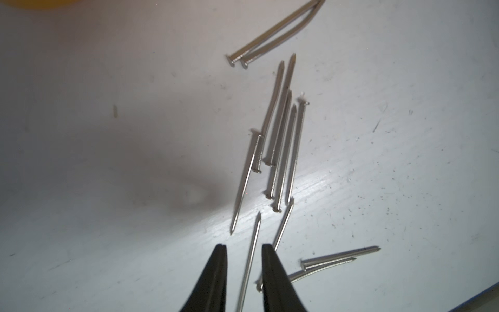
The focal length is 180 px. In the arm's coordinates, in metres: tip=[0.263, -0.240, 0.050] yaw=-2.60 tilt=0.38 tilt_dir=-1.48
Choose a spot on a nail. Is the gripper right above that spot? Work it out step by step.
Nail: at (271, 109)
Where the gripper would land: (238, 217)
Offset right in the image ≈ 0.024 m
Offset up in the image ≈ 0.074 m
Image right, in the arm's axes = (cos(yaw), sin(yaw)) = (cos(-2.60), sin(-2.60)) = (-0.857, -0.516)
Image up, in the arm's axes = (-sin(yaw), cos(yaw)) = (0.516, -0.857)
Move = offset right × image right + offset up × image up = 0.024 × (-0.857, -0.516) + 0.074 × (0.516, -0.857) = (0.018, -0.076) m
Goal = tip + move = (0.263, -0.240) + (0.018, -0.076) = (0.281, -0.316) m
Distance to move = √(0.018² + (-0.076)²) = 0.078 m
Lined up (within 0.02 m)? 0.078 ≥ 0.02, so no
